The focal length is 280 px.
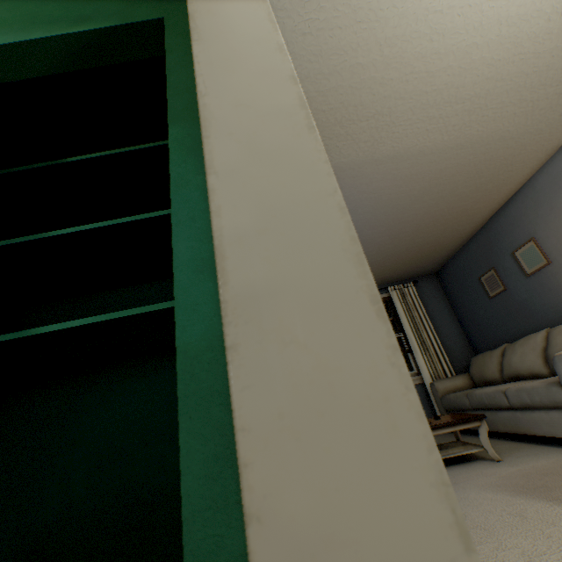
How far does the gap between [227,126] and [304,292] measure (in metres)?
0.42

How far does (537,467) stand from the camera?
1983 mm

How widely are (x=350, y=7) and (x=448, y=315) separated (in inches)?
190

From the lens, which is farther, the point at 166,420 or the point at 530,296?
the point at 530,296

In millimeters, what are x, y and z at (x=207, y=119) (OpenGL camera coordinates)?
(-162, 355, -620)

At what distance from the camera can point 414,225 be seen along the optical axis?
3.60m

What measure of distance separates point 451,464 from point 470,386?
1.95 meters

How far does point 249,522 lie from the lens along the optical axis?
12.5 inches

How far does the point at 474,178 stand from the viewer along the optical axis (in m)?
2.98

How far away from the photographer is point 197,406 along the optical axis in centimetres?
49

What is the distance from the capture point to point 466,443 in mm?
2656

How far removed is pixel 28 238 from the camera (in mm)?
1009

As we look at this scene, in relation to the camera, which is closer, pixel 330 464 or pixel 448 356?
pixel 330 464

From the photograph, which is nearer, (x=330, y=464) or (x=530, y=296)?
(x=330, y=464)

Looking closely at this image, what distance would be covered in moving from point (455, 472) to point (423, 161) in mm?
2670

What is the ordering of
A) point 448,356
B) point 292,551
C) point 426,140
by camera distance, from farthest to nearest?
point 448,356 → point 426,140 → point 292,551

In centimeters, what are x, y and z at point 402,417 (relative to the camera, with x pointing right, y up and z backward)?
(15, -17, -35)

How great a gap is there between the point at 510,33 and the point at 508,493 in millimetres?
2811

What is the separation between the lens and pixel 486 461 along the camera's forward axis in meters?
2.37

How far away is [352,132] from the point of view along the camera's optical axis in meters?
2.17

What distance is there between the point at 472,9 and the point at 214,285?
7.29 feet

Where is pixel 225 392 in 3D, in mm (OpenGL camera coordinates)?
(-98, -195, -492)

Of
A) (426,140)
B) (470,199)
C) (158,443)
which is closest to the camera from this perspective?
(158,443)
